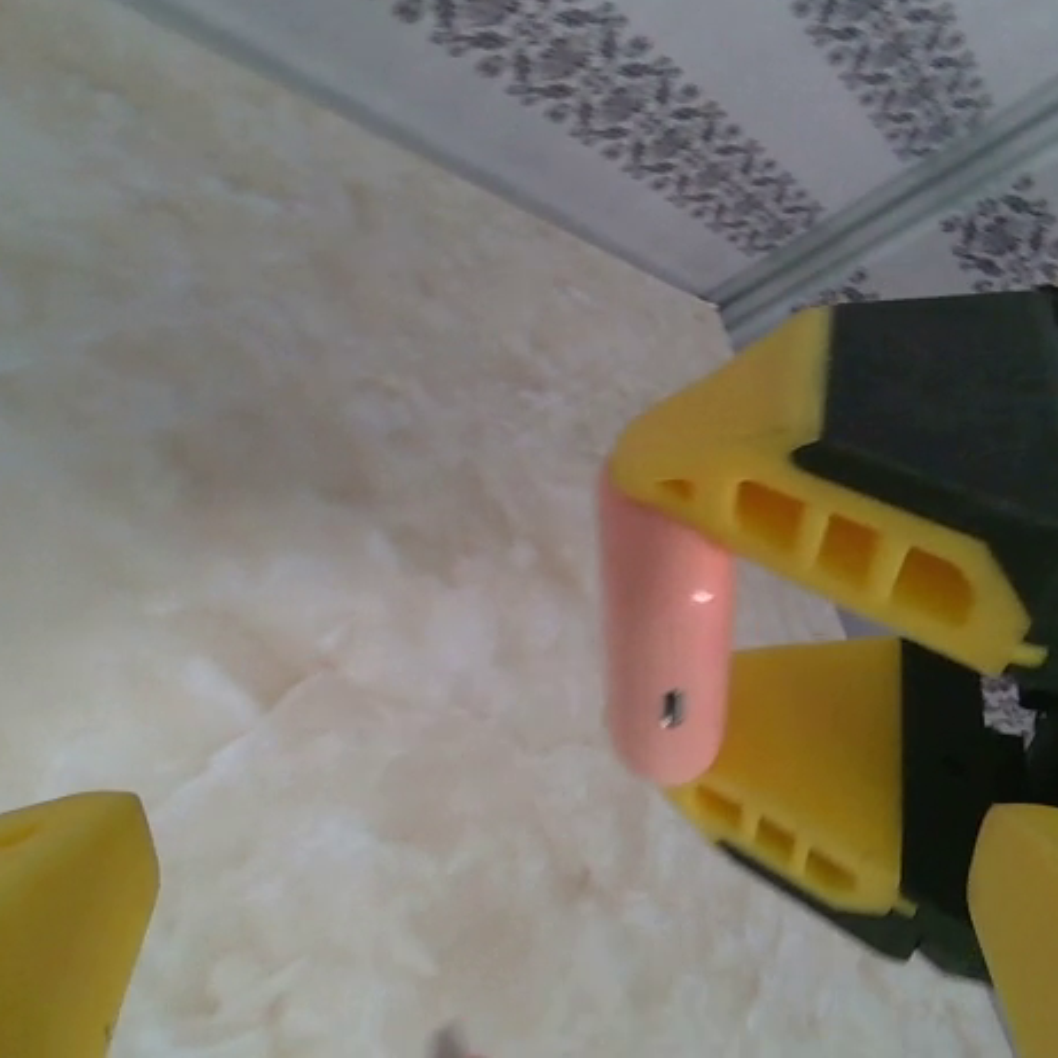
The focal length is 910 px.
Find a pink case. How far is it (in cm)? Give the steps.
Position in the image: (666, 577)
Edges: (604, 627), (733, 627)
Apparent size = 733 - 604 = 129 px
Physical size ≈ 2.1 cm
Depth = focal length × physical size / apparent size = 910 × 2.1 / 129 = 14.8 cm
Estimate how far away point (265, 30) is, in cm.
39.6
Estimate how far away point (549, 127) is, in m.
0.519
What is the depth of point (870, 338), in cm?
13.0
